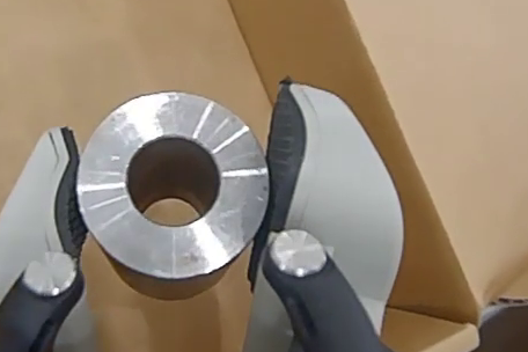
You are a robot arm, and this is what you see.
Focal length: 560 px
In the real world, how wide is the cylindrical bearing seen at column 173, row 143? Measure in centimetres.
I'd put it at 3.9 cm.
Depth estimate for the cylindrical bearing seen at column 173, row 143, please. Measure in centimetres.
Its depth is about 11.7 cm.
